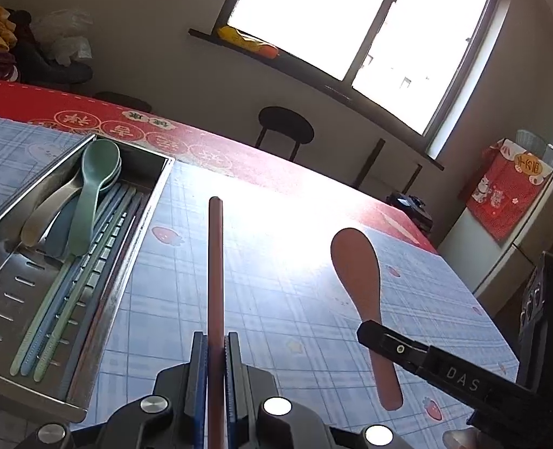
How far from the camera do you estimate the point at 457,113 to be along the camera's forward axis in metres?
1.708

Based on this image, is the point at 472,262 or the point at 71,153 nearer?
the point at 71,153

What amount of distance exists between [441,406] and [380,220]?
0.467 m

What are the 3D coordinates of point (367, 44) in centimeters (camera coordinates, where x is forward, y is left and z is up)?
(145.9, -49.2, 90.2)

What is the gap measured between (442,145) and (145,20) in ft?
5.487

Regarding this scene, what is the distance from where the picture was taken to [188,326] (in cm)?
20.9

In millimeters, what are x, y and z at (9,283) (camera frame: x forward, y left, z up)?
(154, 163, -34)

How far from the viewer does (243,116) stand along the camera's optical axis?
1.350 metres

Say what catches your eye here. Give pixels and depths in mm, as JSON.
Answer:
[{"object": "green spoon", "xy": [94, 177], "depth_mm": 255}, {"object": "black stool", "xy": [286, 128], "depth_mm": 1347}, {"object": "long pink chopstick", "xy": [216, 268], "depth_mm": 141}, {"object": "pink spoon", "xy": [360, 268], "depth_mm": 256}, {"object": "metal tray", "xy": [0, 389], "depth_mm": 78}]

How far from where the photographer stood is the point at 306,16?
1318 millimetres

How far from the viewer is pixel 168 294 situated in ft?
0.738

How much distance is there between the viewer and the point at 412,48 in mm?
1550

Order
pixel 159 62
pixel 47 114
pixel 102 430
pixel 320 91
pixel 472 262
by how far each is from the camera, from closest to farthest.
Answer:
1. pixel 102 430
2. pixel 47 114
3. pixel 159 62
4. pixel 320 91
5. pixel 472 262

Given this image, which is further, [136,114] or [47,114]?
[136,114]

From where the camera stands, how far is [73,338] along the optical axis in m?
0.154

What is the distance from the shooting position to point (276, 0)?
1.238 m

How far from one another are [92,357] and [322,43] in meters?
1.621

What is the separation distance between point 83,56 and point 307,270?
96.7 cm
